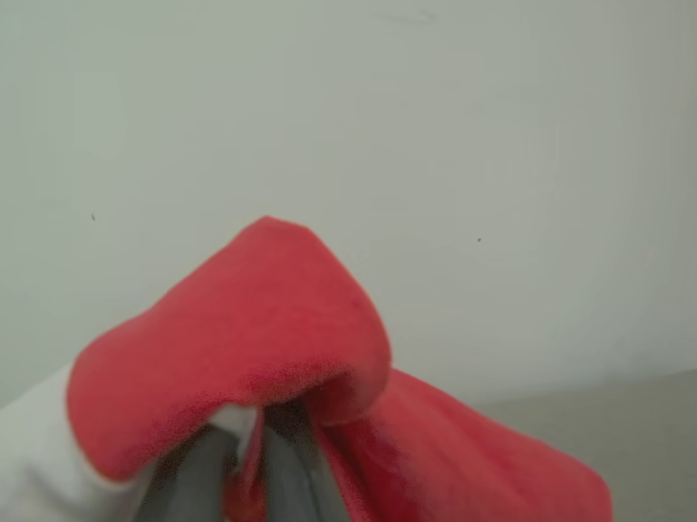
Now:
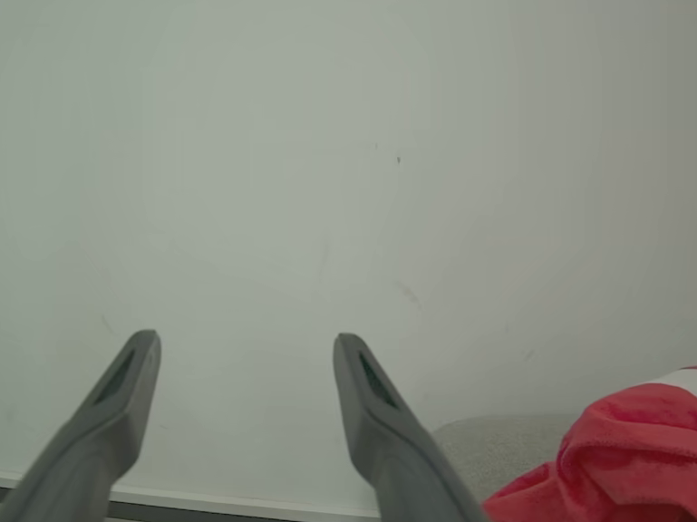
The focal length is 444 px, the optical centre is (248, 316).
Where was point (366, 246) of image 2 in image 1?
[93, 309]
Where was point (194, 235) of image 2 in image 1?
out of view
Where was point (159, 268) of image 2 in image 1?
out of view
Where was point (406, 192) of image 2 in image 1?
[124, 257]
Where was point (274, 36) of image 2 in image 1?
out of view
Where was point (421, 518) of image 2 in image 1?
on the gripper
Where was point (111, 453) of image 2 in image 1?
on the gripper
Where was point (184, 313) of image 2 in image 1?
out of view
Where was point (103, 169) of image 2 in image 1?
out of view
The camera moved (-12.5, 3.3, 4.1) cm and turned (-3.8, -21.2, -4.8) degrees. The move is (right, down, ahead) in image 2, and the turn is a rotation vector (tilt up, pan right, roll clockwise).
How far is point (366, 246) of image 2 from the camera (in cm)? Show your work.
Match in image 1: (93, 309)
Lens distortion: small
Corrected for the turn = (93, 309) rotated by (3.8, 21.2, 4.8) degrees = (265, 275)
Parallax in x = 265 - 366 = -101 px
Pixels from centre = 265 - 248 = 17 px
Depth = (focal length × move right - pixels from centre × move ahead) / parallax = (444 × (-12.5) - 17 × 4.1) / (-101) = (-5550 - 69.7) / (-101) = -5619.7 / (-101) = 55.6 cm
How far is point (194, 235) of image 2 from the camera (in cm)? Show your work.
Match in image 1: out of view, so can't triangulate
Estimated depth ≈ 59.4 cm
